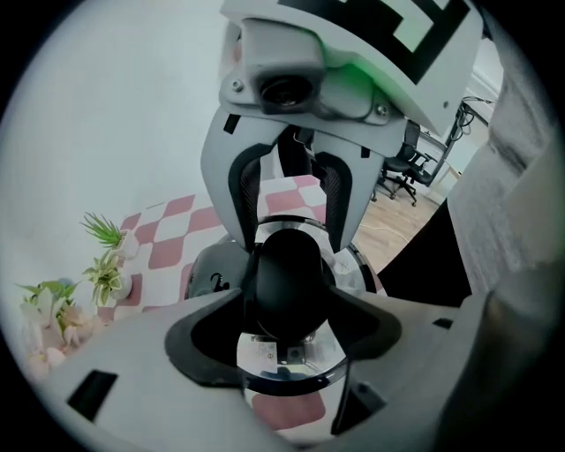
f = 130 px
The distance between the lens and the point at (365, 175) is 87 mm.
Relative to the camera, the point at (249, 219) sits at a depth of 113 mm.
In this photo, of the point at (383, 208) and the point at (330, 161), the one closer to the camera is the point at (330, 161).
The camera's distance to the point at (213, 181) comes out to 95 mm.
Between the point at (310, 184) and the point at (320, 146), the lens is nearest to the point at (320, 146).
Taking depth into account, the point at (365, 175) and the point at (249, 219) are 100 mm apart.
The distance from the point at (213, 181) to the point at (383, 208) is 1790 mm.
